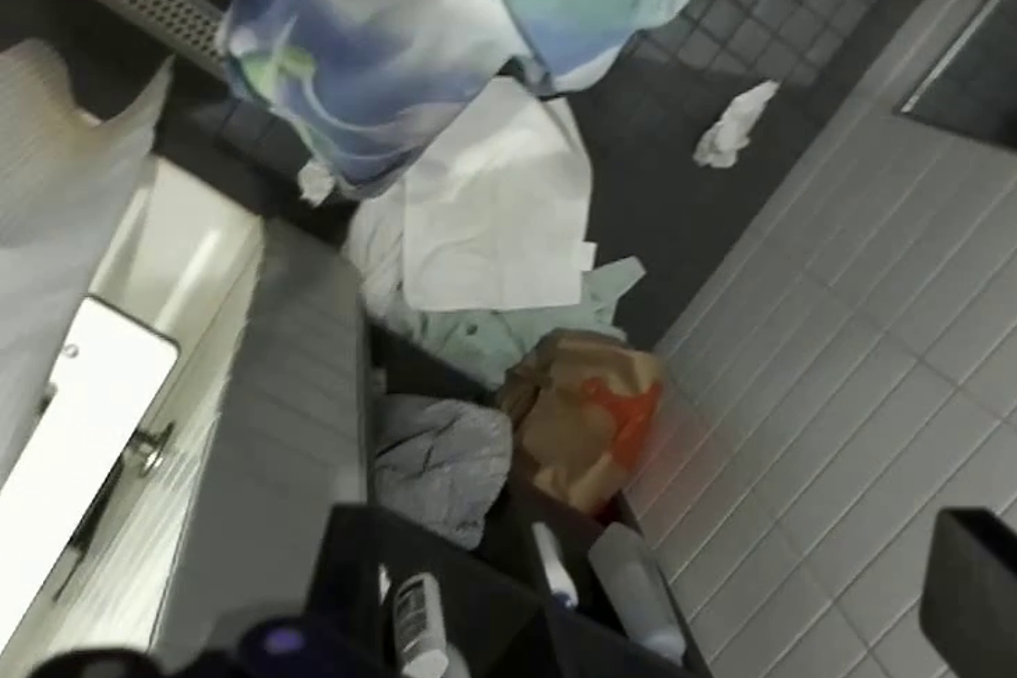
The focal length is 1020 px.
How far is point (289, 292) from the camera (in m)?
1.296
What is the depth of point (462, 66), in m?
0.554
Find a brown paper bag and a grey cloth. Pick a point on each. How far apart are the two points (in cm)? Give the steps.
Brown paper bag: at (582, 387), depth ~ 132.8 cm
Grey cloth: at (440, 435), depth ~ 115.7 cm
Offset in the image plane ~ 19.1 cm
Depth offset = 132.8 - 115.7 = 17.1 cm
Straight-line distance = sqrt(offset in the image plane**2 + depth offset**2) = sqrt(19.1**2 + 17.1**2) = 25.6 cm
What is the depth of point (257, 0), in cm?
72.2
